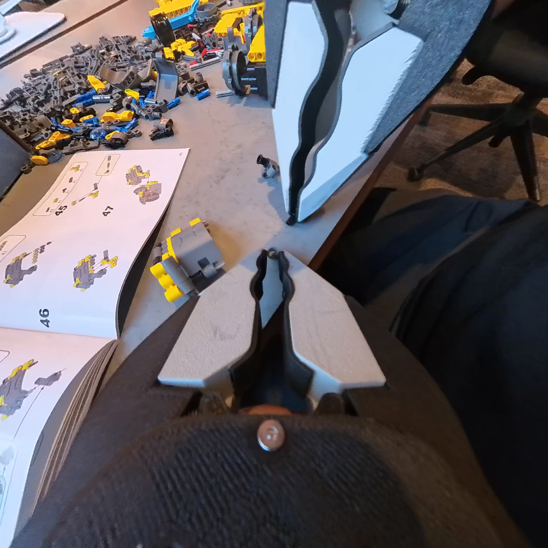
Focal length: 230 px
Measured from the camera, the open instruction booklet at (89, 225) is 18 cm away.
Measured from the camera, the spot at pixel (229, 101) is 25 cm away.
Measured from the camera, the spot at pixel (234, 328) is 8 cm away.
